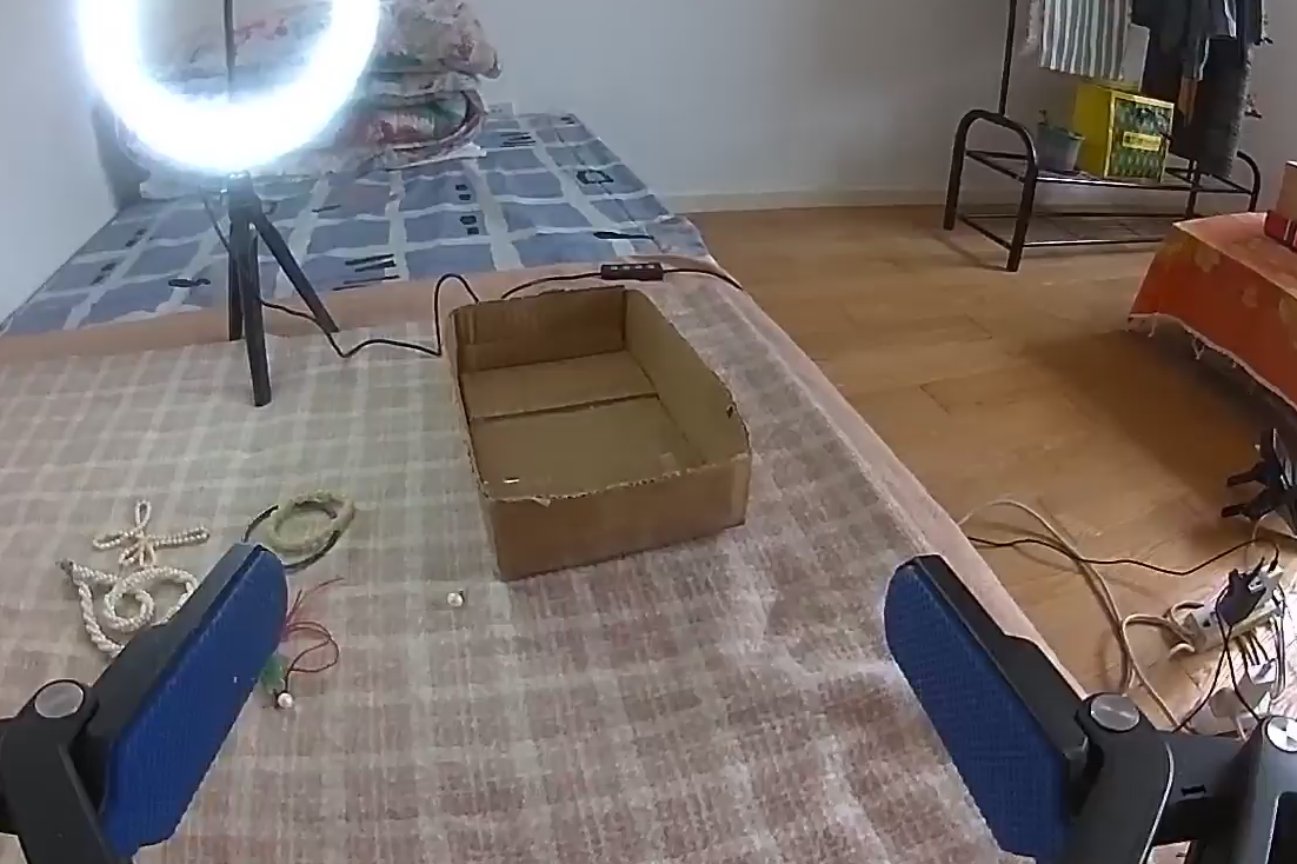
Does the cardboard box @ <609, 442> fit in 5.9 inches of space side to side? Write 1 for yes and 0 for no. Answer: 0
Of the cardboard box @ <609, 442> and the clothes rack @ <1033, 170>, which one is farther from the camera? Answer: The clothes rack is further.
